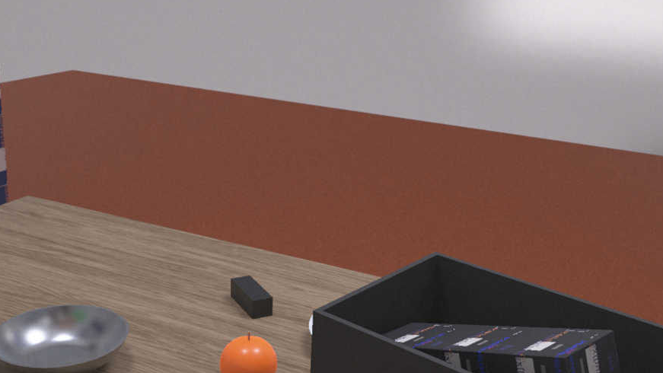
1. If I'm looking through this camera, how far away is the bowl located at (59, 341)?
About 38.6 inches.
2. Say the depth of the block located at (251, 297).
The block located at (251, 297) sits about 42.3 inches away.
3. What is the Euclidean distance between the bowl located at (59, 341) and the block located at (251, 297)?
Roughly 9.6 inches.
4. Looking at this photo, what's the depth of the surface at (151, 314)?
It's 42.2 inches away.
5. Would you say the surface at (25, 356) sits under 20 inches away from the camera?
nope
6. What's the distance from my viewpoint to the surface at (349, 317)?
Around 29.9 inches.
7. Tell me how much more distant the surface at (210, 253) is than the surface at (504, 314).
The surface at (210, 253) is 18.0 inches farther back.
